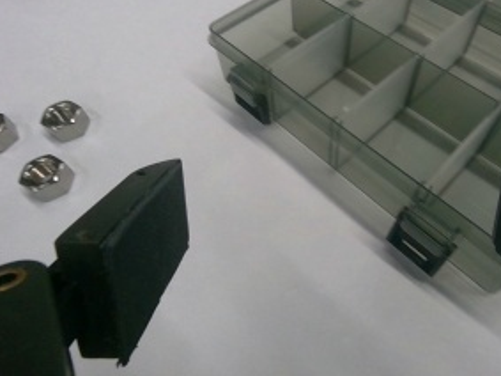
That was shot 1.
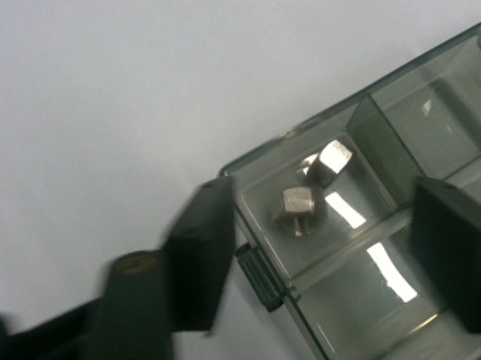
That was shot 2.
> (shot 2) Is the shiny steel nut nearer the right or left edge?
right
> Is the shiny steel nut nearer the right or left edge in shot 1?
left
